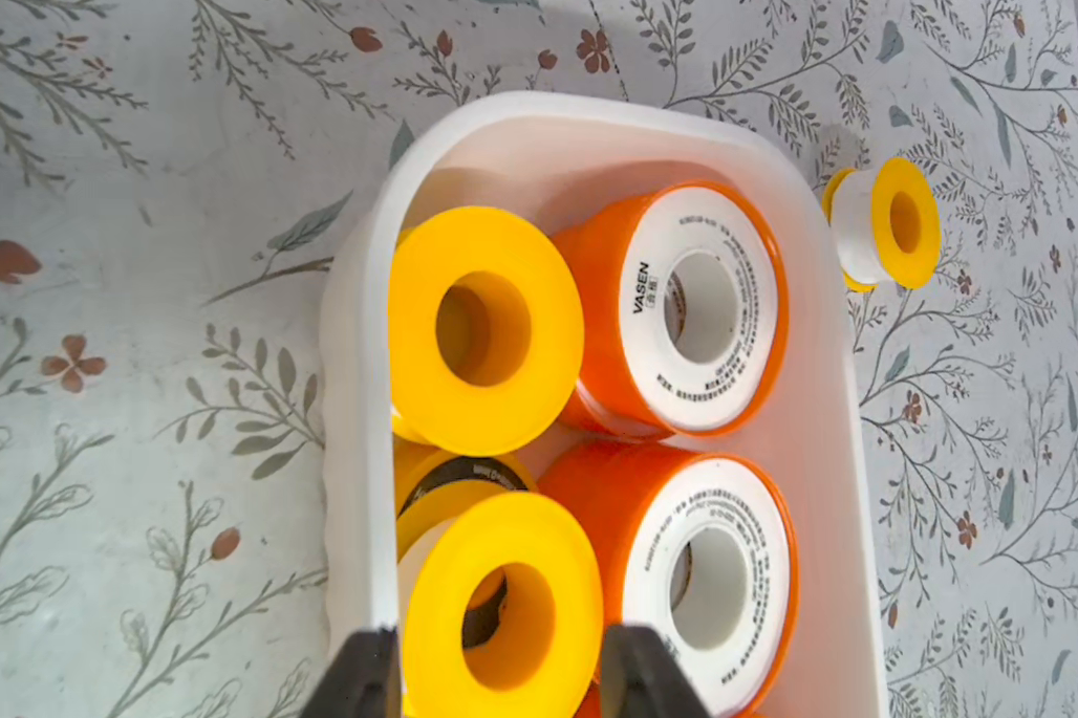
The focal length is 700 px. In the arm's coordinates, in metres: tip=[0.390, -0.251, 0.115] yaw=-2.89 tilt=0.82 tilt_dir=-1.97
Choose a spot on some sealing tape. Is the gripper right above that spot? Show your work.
Sealing tape: pixel (696, 307)
Going straight down, the gripper lands at: (290, 524)
Offset right in the picture ≈ 0.113 m
Offset up in the picture ≈ 0.057 m
Picture right, in the arm's axes = (cos(yaw), sin(yaw)) = (cos(-2.89), sin(-2.89)) = (-0.969, -0.249)
Picture up, in the arm's axes = (-sin(yaw), cos(yaw)) = (0.249, -0.969)
Move = offset right × picture right + offset up × picture up = 0.113 × (-0.969, -0.249) + 0.057 × (0.249, -0.969) = (-0.095, -0.083) m
Target = tip + move = (0.390, -0.251) + (-0.095, -0.083) = (0.295, -0.334) m
Distance to move = √((-0.095)² + (-0.083)²) = 0.126 m
Lined up (within 0.02 m)? 0.126 ≥ 0.02, so no
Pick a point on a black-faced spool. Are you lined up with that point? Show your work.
Black-faced spool: pixel (460, 480)
Going straight down, the gripper lands at: (290, 524)
Offset right in the picture ≈ 0.035 m
Offset up in the picture ≈ 0.012 m
Picture right, in the arm's axes = (cos(yaw), sin(yaw)) = (cos(-2.89), sin(-2.89)) = (-0.969, -0.249)
Picture up, in the arm's axes = (-sin(yaw), cos(yaw)) = (0.249, -0.969)
Move = offset right × picture right + offset up × picture up = 0.035 × (-0.969, -0.249) + 0.012 × (0.249, -0.969) = (-0.031, -0.020) m
Target = tip + move = (0.390, -0.251) + (-0.031, -0.020) = (0.359, -0.271) m
Distance to move = √((-0.031)² + (-0.020)²) = 0.037 m
Lined up (within 0.02 m)? 0.037 ≥ 0.02, so no
